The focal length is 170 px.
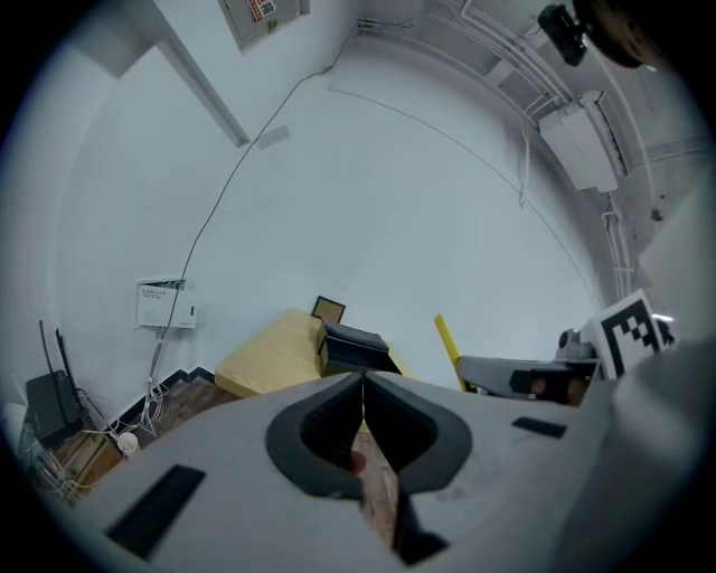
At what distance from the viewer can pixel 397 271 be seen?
887 mm

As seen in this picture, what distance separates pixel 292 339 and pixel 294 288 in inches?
14.33

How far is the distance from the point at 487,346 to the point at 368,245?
1.12m

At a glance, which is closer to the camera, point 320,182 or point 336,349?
point 336,349

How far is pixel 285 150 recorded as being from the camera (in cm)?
74.8

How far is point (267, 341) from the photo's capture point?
17.72 inches

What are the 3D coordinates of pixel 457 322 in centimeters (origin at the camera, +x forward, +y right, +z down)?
(96.8, 61.9, 23.1)

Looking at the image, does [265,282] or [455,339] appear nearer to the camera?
[265,282]

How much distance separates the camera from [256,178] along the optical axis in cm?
74.4

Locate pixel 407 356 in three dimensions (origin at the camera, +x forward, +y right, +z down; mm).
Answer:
(946, 292, 420)

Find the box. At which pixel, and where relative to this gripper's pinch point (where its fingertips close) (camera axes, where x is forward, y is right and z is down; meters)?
(355, 348), offset (0.429, -0.020, 0.153)

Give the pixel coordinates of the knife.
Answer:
(448, 350)

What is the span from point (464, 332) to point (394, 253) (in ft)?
2.32

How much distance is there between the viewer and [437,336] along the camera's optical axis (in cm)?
95.8

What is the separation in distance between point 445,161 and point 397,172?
0.37m

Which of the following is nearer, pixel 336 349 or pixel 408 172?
pixel 336 349

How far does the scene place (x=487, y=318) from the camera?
1000 millimetres

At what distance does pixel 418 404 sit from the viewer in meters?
0.07

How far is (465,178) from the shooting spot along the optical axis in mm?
889
